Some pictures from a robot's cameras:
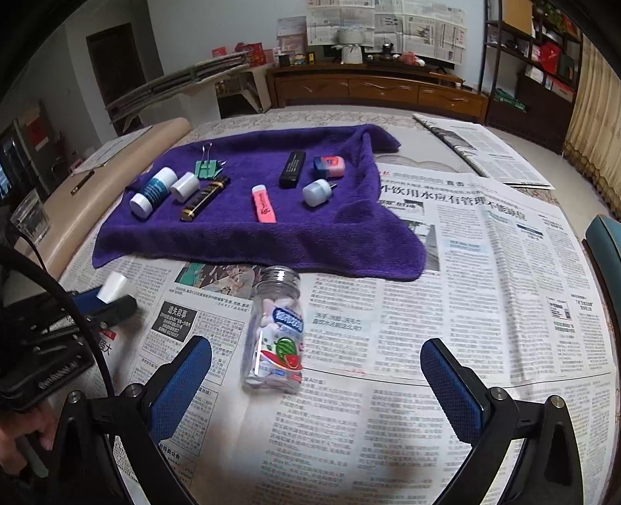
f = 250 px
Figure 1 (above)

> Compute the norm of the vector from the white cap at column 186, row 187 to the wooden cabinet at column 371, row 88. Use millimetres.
approx 1895 mm
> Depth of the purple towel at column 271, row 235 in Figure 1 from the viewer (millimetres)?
Roughly 189 mm from the viewpoint.
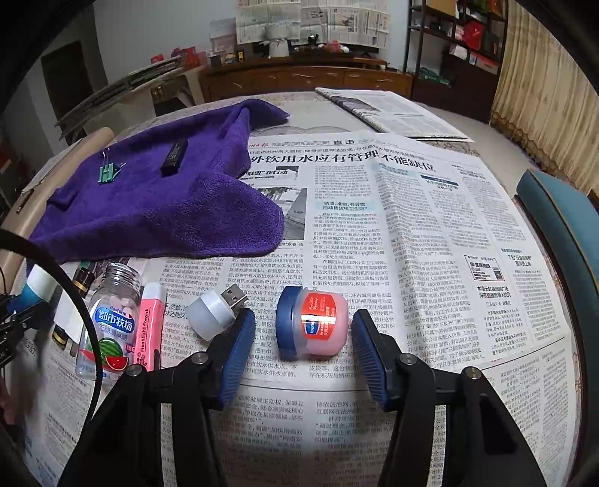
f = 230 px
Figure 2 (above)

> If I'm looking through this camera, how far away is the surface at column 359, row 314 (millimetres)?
109 mm.
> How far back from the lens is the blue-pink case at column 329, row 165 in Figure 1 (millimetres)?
268 mm or so.
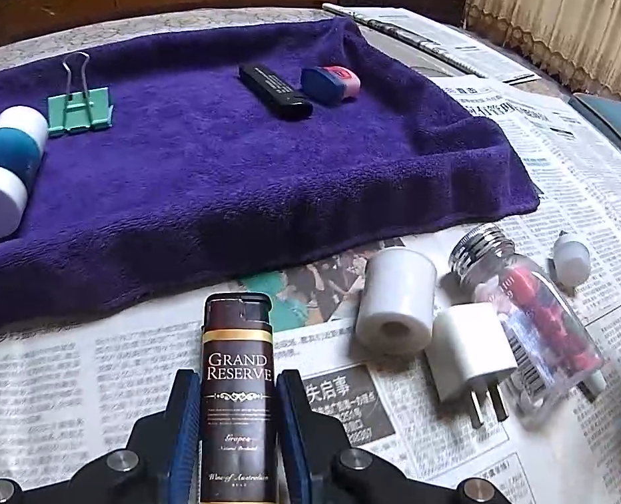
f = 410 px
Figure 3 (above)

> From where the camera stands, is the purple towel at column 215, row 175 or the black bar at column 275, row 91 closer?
The closer one is the purple towel.
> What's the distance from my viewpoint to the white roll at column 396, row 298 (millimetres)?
Somewhere near 139 mm.
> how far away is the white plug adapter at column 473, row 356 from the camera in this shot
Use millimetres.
I'd estimate 131 mm.
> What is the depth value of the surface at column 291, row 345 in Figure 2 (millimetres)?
Maybe 103 mm.
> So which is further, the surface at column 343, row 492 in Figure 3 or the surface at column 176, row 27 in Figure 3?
That would be the surface at column 176, row 27 in Figure 3.
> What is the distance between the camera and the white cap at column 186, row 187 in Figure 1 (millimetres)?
That's 276 mm.
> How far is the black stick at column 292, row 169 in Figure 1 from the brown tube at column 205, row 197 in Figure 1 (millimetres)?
108 mm or so.
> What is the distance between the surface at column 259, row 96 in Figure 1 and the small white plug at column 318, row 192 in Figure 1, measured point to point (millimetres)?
It comes to 1979 mm.
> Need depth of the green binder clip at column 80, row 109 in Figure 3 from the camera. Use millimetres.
Approximately 215 mm.
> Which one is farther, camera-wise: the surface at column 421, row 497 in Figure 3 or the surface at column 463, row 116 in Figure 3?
Farther: the surface at column 463, row 116 in Figure 3
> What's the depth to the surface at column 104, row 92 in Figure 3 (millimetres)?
Looks like 219 mm.
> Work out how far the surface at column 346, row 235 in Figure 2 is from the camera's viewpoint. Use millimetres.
Somewhere near 160 mm.
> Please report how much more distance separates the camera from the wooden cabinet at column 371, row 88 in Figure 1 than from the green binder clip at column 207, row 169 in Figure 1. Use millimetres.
By about 1281 mm.
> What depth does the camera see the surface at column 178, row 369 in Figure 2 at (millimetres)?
Roughly 67 mm from the viewpoint.
